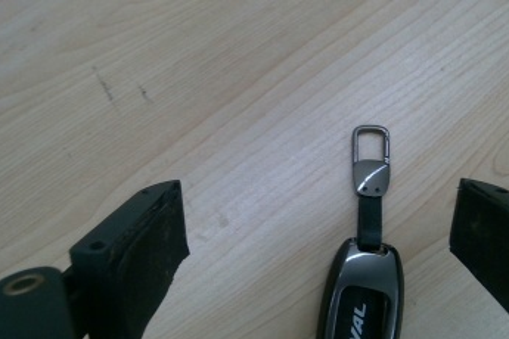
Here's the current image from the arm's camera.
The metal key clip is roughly 20 mm across.
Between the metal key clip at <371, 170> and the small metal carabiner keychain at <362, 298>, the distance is 69 mm.
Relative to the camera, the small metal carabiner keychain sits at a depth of 161 mm.
